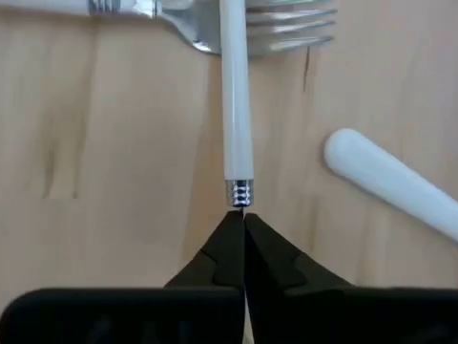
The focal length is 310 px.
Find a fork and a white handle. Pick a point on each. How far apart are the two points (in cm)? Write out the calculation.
Fork: pixel (279, 28), depth ≈ 12.9 cm
White handle: pixel (357, 159), depth ≈ 13.4 cm
Gap in the image plane ≈ 6.5 cm
Depth gap = 13.4 − 12.9 = 0.5 cm
Total distance = √(gap in the image plane² + depth gap²) = √(6.5² + 0.5²) = 6.5 cm
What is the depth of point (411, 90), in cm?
14.0
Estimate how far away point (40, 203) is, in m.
0.124
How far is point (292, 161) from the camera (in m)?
0.135
